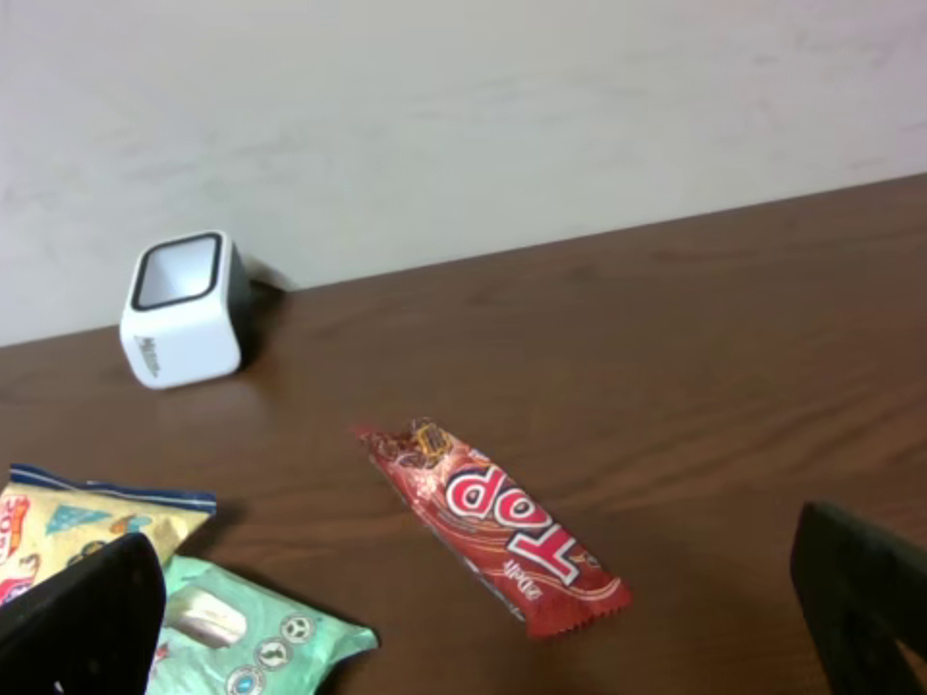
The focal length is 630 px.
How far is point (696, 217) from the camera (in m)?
0.603
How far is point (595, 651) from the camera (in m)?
0.258
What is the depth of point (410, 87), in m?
0.526
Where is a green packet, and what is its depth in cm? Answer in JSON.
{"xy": [252, 643], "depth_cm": 25.1}
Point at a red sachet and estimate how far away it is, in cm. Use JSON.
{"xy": [537, 568], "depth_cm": 27.3}
